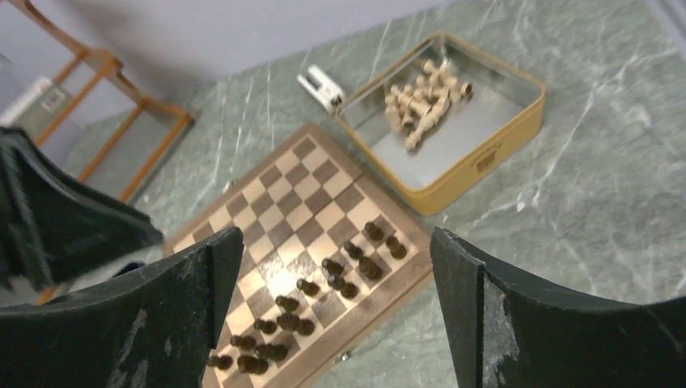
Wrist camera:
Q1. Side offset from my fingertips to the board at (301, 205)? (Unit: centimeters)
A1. Looks like 5.6cm left.

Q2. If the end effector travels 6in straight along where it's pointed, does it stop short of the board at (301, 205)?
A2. yes

